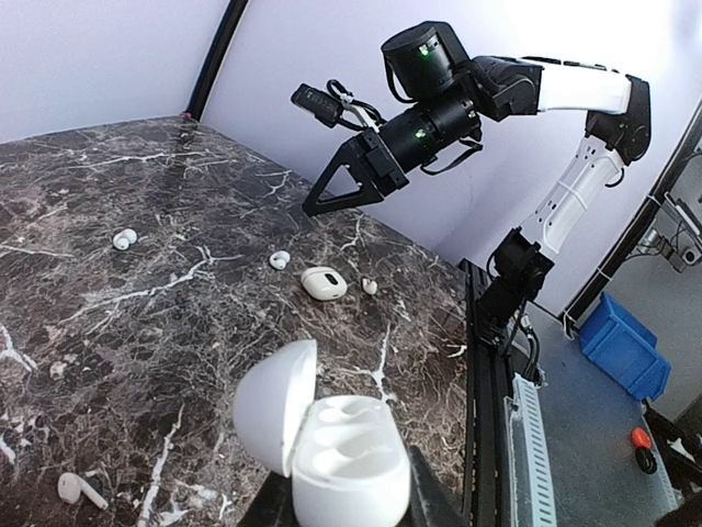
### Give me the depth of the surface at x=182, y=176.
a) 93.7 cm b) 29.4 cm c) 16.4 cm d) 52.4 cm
d

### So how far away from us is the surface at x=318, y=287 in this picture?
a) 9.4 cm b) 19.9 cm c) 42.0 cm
c

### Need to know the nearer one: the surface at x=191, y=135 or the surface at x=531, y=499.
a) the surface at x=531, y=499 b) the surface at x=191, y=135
a

